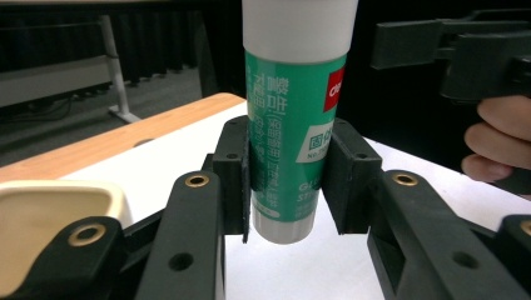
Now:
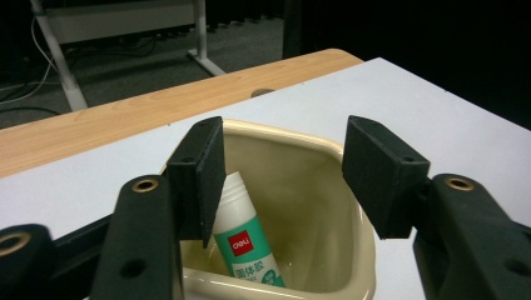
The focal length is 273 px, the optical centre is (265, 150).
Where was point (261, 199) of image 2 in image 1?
hidden
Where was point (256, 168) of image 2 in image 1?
[59, 215]
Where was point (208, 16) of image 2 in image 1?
[125, 73]
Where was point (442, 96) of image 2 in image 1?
hidden
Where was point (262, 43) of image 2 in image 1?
[186, 91]
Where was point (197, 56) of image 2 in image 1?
[119, 112]
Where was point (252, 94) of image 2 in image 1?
[134, 145]
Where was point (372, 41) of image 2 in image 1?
hidden
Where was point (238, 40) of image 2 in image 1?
[162, 91]
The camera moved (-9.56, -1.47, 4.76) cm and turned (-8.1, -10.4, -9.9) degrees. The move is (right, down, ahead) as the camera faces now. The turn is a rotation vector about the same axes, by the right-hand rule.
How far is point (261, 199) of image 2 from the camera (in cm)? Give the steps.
In image 1: hidden, so can't triangulate
Depth ≈ 16.3 cm
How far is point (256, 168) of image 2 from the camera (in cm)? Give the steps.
In image 1: (59, 215)
Lens distortion: small
Corrected for the turn = (59, 215) rotated by (8.1, 10.4, 9.9) degrees = (126, 143)
Parallax in x = 126 - 256 = -130 px
Pixels from centre = 126 - 265 = -139 px
Depth = (focal length * move right - pixels from centre * move ahead) / parallax = (273 * (-9.56) - (-139) * 4.76) / (-130) = (-2609.88 - (-661.64)) / (-130) = -1948.24 / (-130) = 15.0 cm
